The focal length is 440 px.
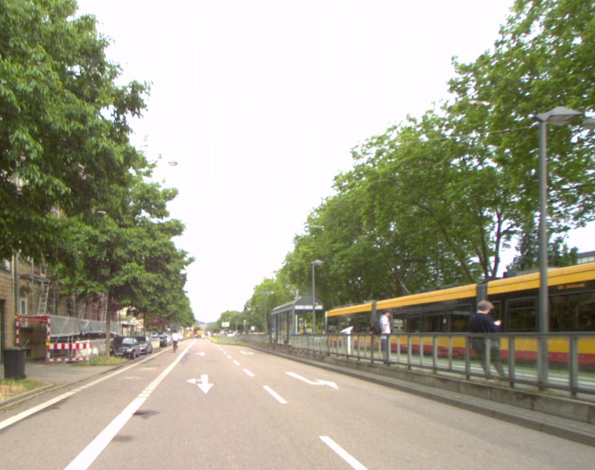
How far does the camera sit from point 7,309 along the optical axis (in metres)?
17.8

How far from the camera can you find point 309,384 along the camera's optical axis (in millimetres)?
13390

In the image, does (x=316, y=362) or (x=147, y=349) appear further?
(x=147, y=349)

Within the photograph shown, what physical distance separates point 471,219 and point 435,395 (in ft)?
72.3

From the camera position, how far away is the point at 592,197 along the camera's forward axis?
1256 inches

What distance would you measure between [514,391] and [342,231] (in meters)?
36.3

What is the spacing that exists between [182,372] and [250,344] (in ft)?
101

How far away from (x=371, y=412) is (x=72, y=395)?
7.61m

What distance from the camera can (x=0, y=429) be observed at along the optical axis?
6428mm

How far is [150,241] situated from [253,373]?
29.9 feet

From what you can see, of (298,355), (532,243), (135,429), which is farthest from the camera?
(532,243)

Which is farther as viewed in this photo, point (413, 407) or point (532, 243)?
point (532, 243)

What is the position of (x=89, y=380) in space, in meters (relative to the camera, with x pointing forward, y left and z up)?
(14.07, 7.46, -5.03)

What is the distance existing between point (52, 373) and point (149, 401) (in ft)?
27.3

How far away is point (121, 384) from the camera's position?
42.0ft

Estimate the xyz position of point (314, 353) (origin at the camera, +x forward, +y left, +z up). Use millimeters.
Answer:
(20957, -667, -5581)

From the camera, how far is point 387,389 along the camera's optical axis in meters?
11.4

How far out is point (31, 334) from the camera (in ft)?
66.5

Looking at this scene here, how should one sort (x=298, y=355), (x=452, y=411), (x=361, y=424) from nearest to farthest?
(x=361, y=424), (x=452, y=411), (x=298, y=355)

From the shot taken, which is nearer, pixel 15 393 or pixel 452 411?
pixel 452 411

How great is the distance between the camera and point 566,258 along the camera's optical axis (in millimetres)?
59950

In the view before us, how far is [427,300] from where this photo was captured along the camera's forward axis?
23675mm

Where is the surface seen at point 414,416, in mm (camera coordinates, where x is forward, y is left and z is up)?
(8458, -2139, -3413)
